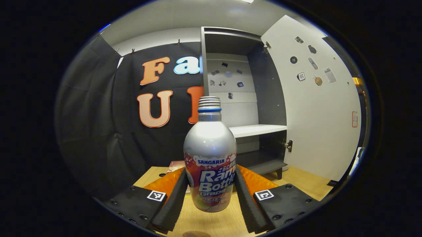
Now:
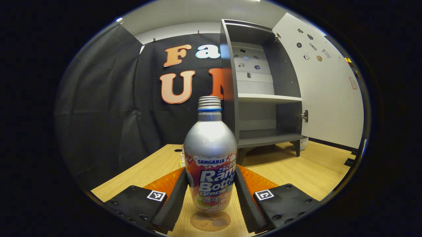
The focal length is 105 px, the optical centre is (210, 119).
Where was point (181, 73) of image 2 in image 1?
[158, 94]
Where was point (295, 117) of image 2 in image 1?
[279, 143]
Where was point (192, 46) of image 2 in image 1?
[170, 59]
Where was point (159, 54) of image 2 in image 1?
[136, 68]
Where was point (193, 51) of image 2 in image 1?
[171, 65]
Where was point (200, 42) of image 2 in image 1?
[180, 54]
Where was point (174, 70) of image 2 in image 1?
[151, 89]
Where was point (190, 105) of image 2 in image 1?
[170, 129]
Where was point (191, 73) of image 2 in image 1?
[168, 93]
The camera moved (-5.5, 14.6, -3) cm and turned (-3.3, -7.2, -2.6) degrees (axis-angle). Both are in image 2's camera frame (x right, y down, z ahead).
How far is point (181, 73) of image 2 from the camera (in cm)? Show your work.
In image 1: (158, 94)
Lens distortion: too large to triangulate
Estimated depth ≈ 77.5 cm
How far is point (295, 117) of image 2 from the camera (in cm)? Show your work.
In image 1: (279, 143)
Lens distortion: too large to triangulate
Estimated depth ≈ 43.4 cm
